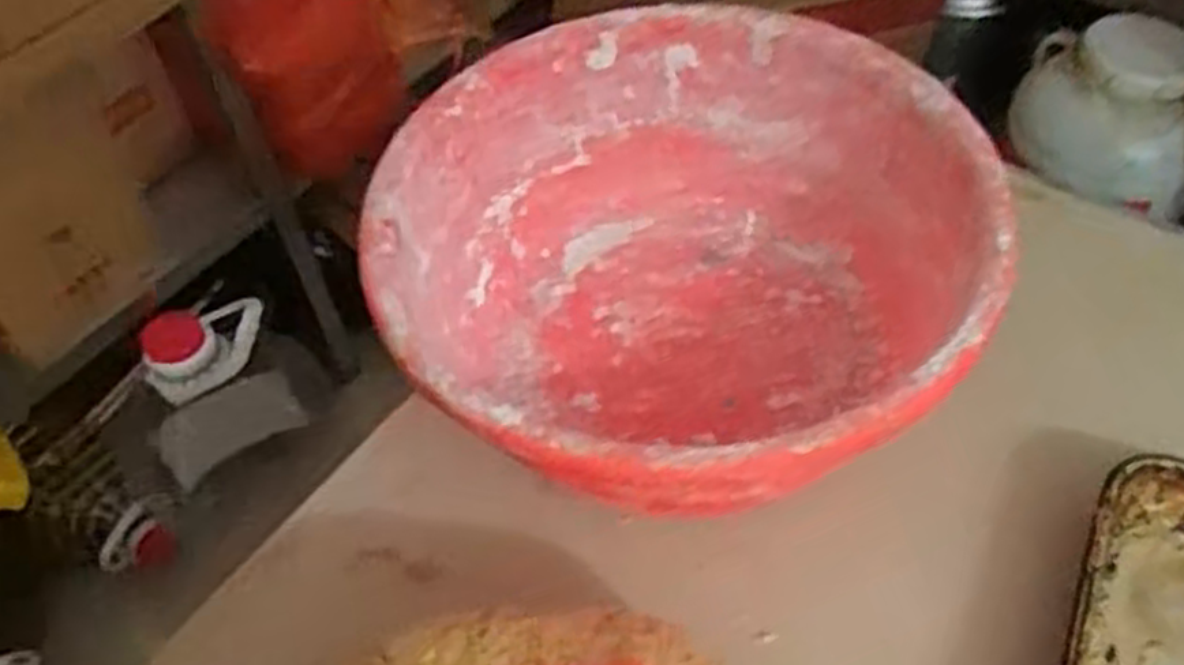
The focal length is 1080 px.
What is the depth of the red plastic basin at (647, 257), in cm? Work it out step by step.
Edge pixels: (357, 257), (1015, 257)
Physical span ≈ 42.8 cm
Apparent span = 1015 − 357 = 658 px
Distance = focal length × physical span ÷ apparent span = 1080 × 42.8 ÷ 658 = 70.2 cm
